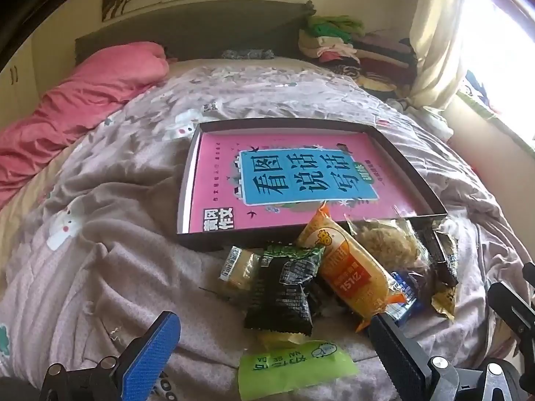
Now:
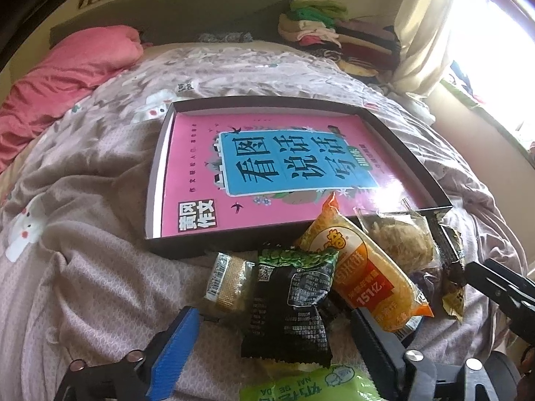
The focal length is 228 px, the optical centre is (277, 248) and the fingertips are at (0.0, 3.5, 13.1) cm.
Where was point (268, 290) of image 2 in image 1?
[266, 273]
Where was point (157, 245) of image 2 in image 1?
[184, 239]
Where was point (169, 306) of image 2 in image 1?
[191, 285]
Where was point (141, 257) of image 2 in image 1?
[172, 247]
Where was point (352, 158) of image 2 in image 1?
[356, 173]
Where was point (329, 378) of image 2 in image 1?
[315, 352]
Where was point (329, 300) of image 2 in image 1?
[318, 287]
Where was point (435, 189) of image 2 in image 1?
[432, 199]
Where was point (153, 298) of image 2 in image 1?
[179, 279]
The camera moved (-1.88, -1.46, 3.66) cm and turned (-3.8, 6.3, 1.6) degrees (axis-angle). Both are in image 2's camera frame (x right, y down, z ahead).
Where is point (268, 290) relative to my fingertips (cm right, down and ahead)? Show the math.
Match in image 1: (266, 273)
Lens distortion: small
Without the rotation = (266, 273) rotated by (3.8, -6.3, -1.6) degrees = (241, 259)
Shift in y = 259 - 290 = -31 px
Pixels from centre = 259 - 248 = 11 px
Depth = (focal length * move down - pixels from centre * move ahead) / shift = (228 * (-1.46) - 11 * 3.66) / (-31) = (-332.88 - 40.26) / (-31) = -373.14 / (-31) = 12.0 cm
Right of the camera = (x - centre x) * depth / focal length = (268 - 277) * 12.0 / 228 = -0.5 cm
Down from the camera = (y - centre y) * depth / focal length = (290 - 248) * 12.0 / 228 = 2.2 cm
Offset = (right, down, depth) - fingertips = (-0.5, 2.2, 12.0) - (0.0, 3.5, 13.1) = (-0.5, -1.3, -1.1) cm
Would the fingertips close on that exact spot? maybe
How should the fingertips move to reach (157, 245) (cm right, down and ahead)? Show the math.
Match in image 1: (184, 239)
Lens distortion: significant, but it mostly cancels in the depth
Without the rotation = (184, 239) rotated by (3.8, -6.3, -1.6) degrees = (152, 226)
Shift in y = 226 - 245 = -19 px
Pixels from centre = 226 - 248 = -22 px
Depth = (focal length * move down - pixels from centre * move ahead) / shift = (228 * (-1.46) - (-22) * 3.66) / (-19) = (-332.88 - (-80.52)) / (-19) = -252.36 / (-19) = 13.3 cm
Right of the camera ≈ -7.8 cm
Down from the camera ≈ -0.2 cm
Offset = (right, down, depth) - fingertips = (-7.8, -0.2, 13.3) - (0.0, 3.5, 13.1) = (-7.8, -3.7, 0.2) cm
Would the fingertips close on that exact spot? no
